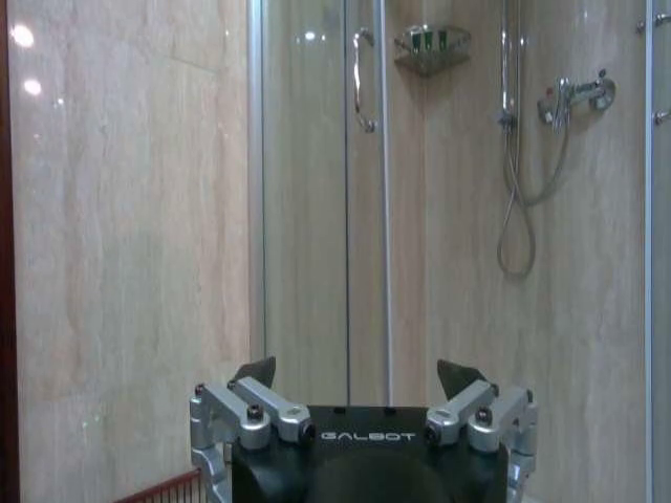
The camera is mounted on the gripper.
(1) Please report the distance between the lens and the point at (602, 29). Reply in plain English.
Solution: About 102.2 cm.
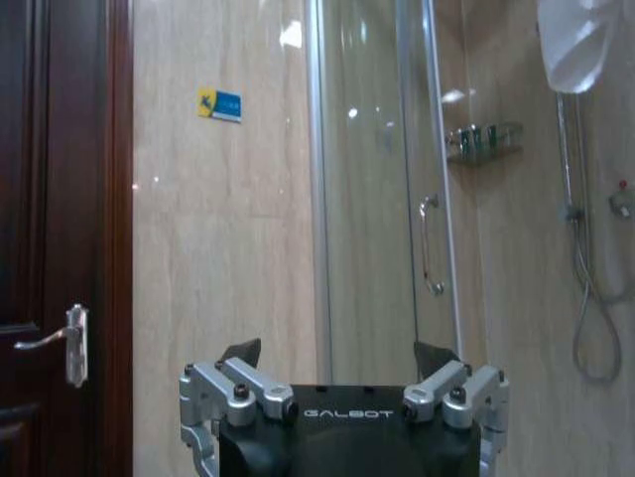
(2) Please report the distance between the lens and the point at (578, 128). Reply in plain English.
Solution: About 109.4 cm.
